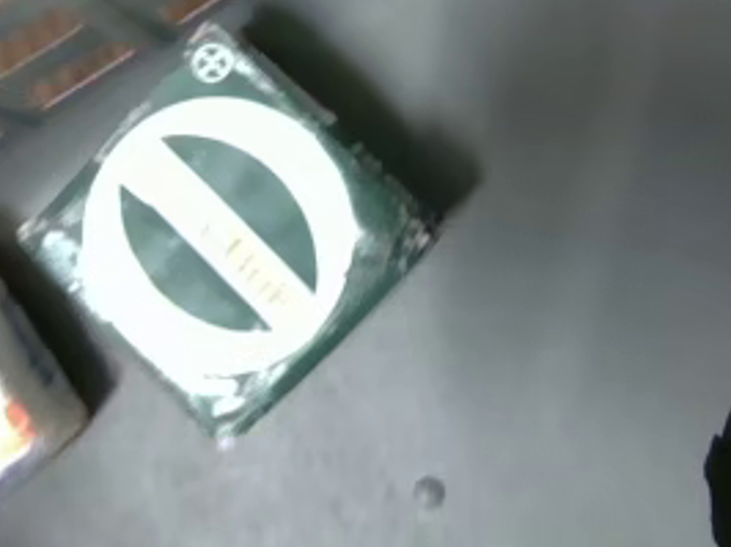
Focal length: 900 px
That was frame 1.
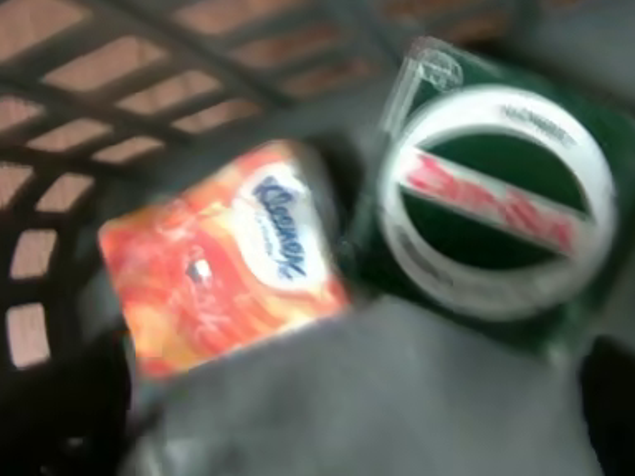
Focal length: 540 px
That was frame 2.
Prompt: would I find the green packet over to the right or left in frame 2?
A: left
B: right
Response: B

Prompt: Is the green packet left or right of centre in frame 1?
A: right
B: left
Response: B

